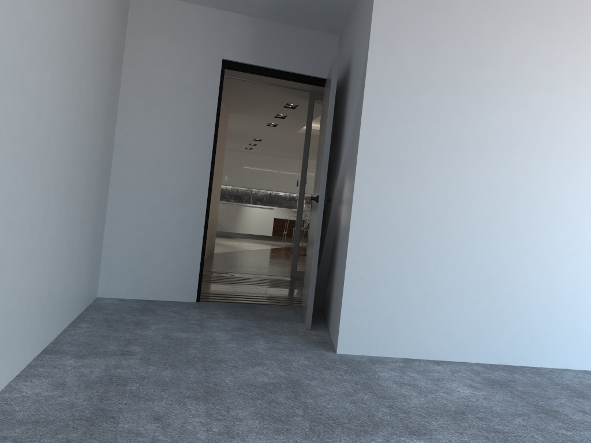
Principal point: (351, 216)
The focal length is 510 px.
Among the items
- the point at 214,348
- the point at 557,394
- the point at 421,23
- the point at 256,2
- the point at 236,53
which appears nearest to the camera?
the point at 557,394

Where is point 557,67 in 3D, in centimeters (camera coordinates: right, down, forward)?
(136, -98, 335)

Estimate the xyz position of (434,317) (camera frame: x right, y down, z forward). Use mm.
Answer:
(532, 645, 3236)

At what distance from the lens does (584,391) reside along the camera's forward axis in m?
2.90

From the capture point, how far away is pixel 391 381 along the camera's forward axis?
2.70 m

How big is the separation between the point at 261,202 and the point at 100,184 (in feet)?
38.4

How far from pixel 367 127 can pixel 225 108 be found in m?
5.92

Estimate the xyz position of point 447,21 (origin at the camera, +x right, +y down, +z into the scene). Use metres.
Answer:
(0.61, -1.25, 3.24)

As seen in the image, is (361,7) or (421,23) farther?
(361,7)

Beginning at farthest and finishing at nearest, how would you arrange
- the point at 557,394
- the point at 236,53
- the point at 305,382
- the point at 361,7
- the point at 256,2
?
the point at 236,53
the point at 256,2
the point at 361,7
the point at 557,394
the point at 305,382

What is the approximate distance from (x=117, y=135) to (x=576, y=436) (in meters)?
3.80

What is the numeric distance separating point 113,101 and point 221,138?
4.57m

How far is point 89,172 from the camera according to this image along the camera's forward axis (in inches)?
128

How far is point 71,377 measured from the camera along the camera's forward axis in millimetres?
2262

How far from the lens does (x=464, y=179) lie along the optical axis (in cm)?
326

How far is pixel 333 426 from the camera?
79.9 inches

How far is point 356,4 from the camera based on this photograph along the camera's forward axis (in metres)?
3.84

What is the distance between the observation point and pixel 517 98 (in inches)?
130

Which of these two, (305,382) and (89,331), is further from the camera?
(89,331)

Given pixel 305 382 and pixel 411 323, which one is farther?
pixel 411 323

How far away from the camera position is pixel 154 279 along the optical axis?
4.22 metres

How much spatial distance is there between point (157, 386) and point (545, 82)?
2902 millimetres

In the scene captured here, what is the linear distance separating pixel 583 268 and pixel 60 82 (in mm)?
3234
